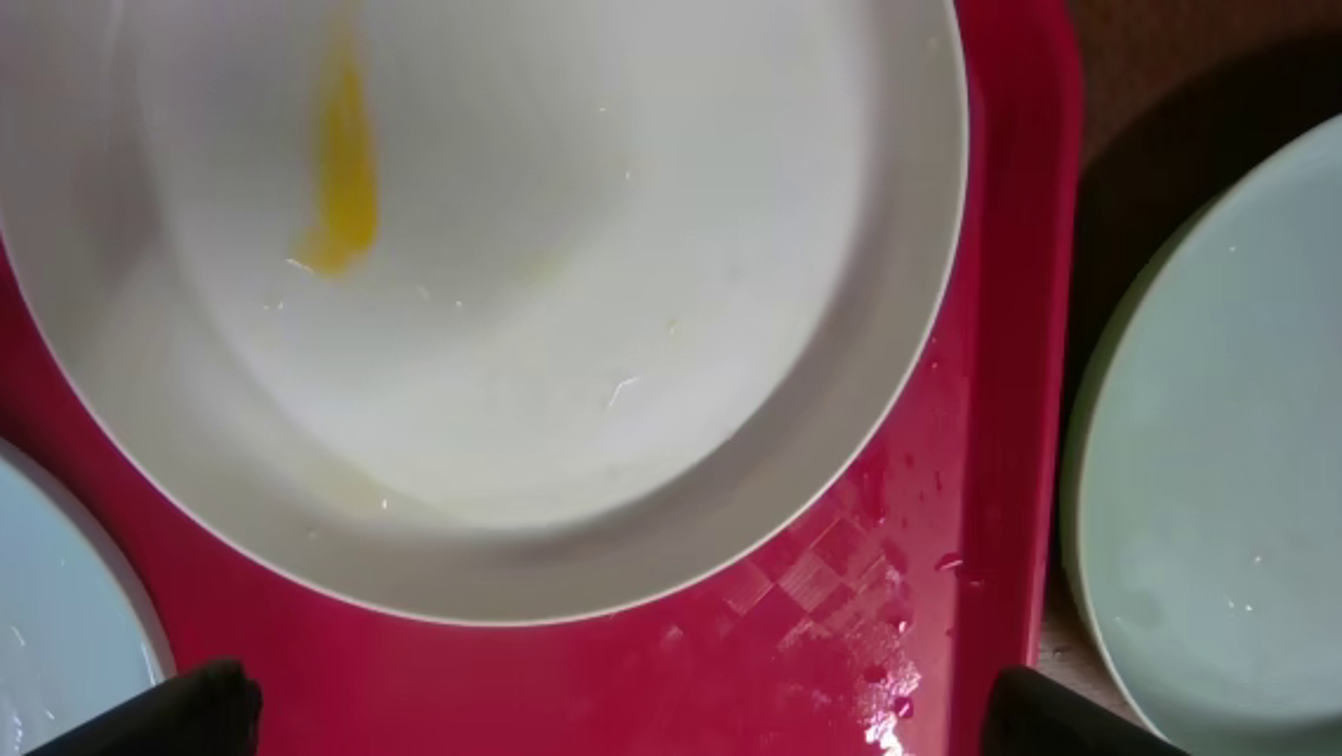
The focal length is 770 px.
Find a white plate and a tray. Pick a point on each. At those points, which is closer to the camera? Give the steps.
White plate: pixel (436, 422), depth: about 17.8 cm
Tray: pixel (745, 714), depth: about 20.1 cm
Depths: 17.8 < 20.1
Closer to the camera: white plate
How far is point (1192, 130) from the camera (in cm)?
18.7
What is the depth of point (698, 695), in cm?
20.0
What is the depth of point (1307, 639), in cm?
21.0
